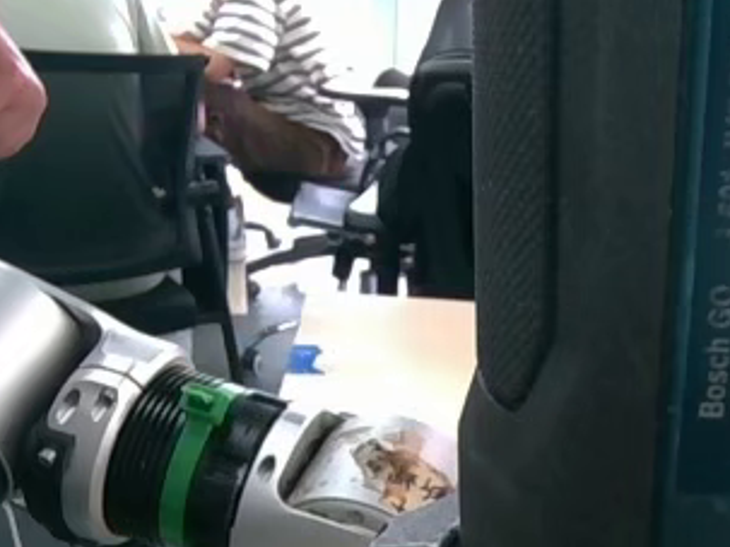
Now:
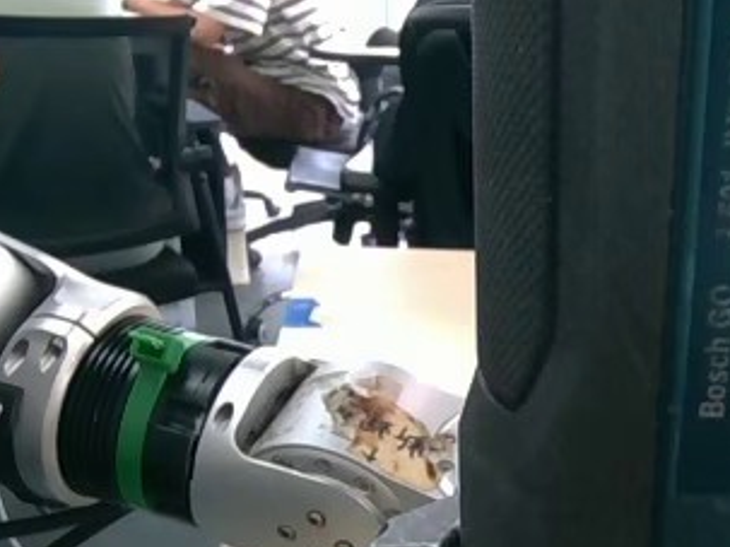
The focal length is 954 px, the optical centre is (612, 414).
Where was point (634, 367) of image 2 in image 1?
moved
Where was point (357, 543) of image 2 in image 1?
out of view
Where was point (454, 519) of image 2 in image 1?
on the gripper
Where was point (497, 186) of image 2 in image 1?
on the gripper
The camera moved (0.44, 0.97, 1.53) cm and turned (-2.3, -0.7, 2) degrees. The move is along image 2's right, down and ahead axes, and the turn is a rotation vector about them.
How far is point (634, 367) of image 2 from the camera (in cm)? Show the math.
In image 1: it moved, so can't triangulate
Estimated depth ~ 6.0 cm
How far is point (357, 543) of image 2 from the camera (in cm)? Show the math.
In image 1: out of view, so can't triangulate
Estimated depth ~ 27.5 cm
